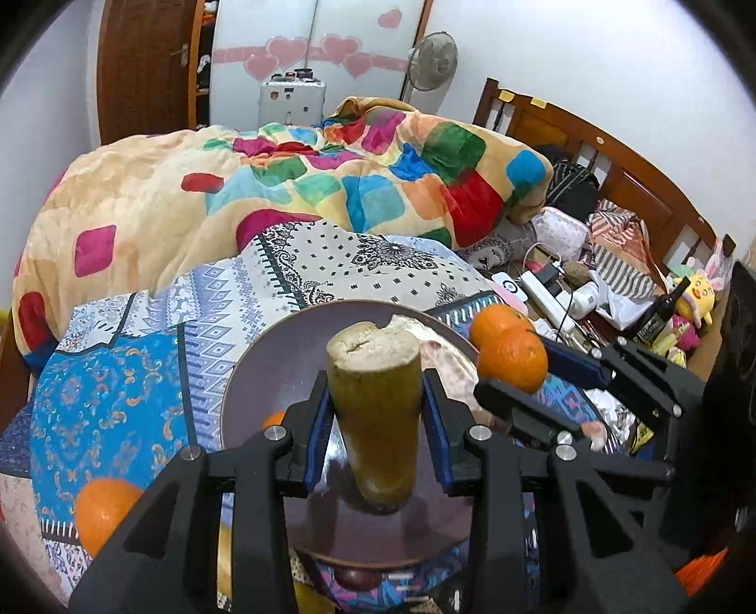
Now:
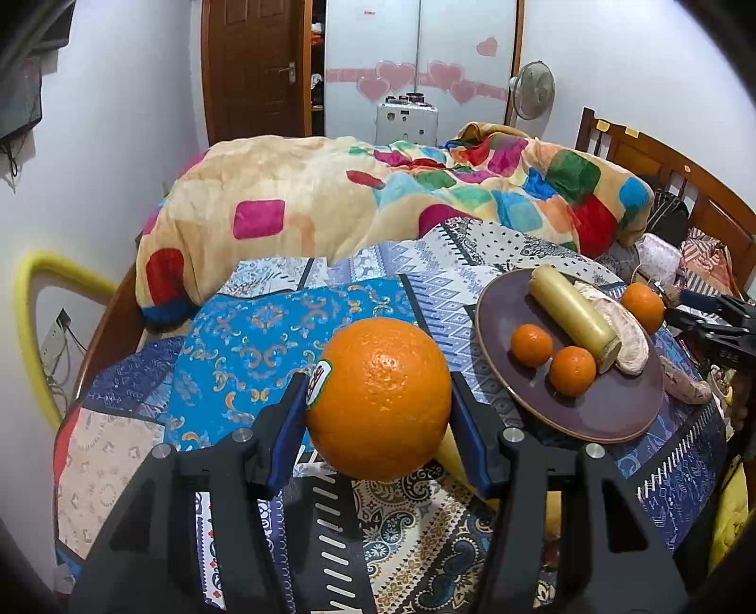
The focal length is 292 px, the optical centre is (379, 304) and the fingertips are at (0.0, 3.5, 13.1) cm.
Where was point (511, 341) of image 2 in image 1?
[260, 425]
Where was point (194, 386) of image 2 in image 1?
[38, 464]
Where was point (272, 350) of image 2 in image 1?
[74, 429]
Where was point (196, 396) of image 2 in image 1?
[40, 474]
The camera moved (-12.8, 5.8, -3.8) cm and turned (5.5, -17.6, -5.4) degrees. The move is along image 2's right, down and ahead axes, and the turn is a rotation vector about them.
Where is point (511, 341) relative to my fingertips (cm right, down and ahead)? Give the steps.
Match in image 1: (260, 425)
Lens distortion: too large to triangulate
Estimated depth ≈ 19.4 cm
Right of the camera ≈ 9.6 cm
Down from the camera ≈ 2.7 cm
From the fingertips = (right, down, depth) - fingertips = (9.6, 2.7, 19.4) - (0.0, 3.5, 13.1) = (9.6, -0.8, 6.3) cm
Would the fingertips close on that exact spot? no
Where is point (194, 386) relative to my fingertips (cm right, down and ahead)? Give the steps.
Match in image 1: (38, 464)
Lens distortion: too large to triangulate
Estimated depth ≈ 18.5 cm
Right of the camera ≈ -14.2 cm
Down from the camera ≈ 6.3 cm
From the fingertips = (right, down, depth) - fingertips = (-14.2, 6.3, 18.5) - (0.0, 3.5, 13.1) = (-14.2, 2.8, 5.4) cm
Would the fingertips close on that exact spot? no
